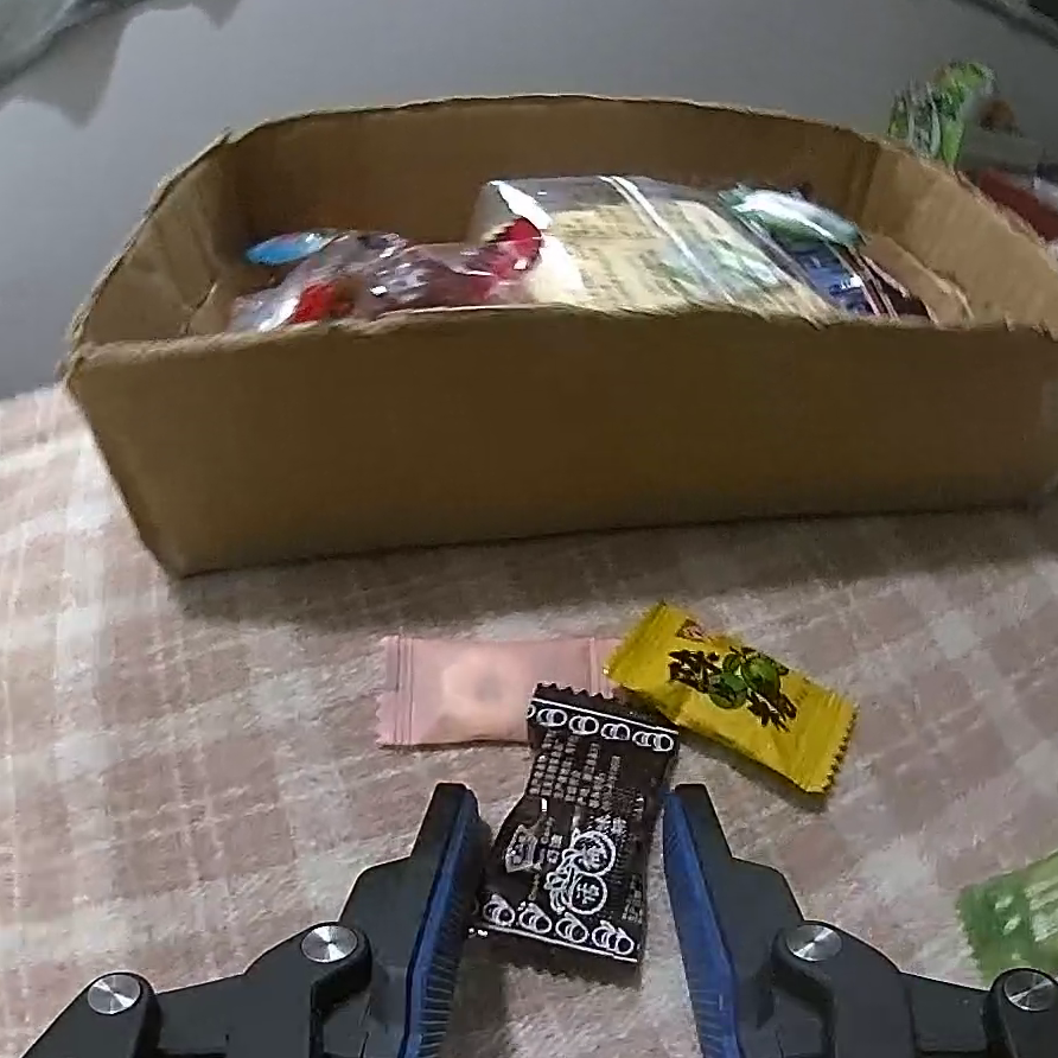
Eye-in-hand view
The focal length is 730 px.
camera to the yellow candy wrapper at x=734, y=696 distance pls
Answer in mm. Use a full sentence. In camera coordinates, the yellow candy wrapper at x=734, y=696 has a depth of 134 mm.
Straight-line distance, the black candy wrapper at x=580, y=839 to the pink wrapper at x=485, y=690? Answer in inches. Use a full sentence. distance from the black candy wrapper at x=580, y=839 to the pink wrapper at x=485, y=690 is roughly 1.4 in
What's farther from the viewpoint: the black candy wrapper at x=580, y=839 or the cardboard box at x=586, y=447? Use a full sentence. Ranking the black candy wrapper at x=580, y=839 and the cardboard box at x=586, y=447 by depth, the farther comes out as the cardboard box.
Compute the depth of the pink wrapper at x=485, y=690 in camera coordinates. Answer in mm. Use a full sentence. The camera is separated from the pink wrapper at x=485, y=690 by 141 mm.
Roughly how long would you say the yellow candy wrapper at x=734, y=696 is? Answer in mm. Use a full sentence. At full length, the yellow candy wrapper at x=734, y=696 measures close to 49 mm.
